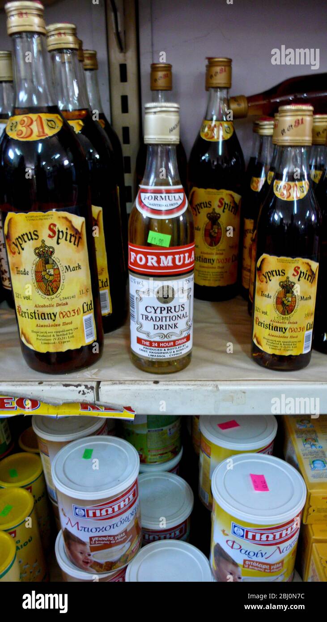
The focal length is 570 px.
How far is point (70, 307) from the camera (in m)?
0.525
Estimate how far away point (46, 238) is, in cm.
50.2
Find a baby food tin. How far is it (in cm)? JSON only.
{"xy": [99, 502], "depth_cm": 54.1}
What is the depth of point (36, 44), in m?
0.489
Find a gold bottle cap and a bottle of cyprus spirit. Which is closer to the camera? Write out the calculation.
Gold bottle cap: at (162, 123), depth ≈ 48.7 cm
Bottle of cyprus spirit: at (96, 168), depth ≈ 59.6 cm
Depths: 48.7 < 59.6
Closer to the camera: gold bottle cap
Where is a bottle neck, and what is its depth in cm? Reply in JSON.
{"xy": [31, 71], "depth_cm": 50.0}
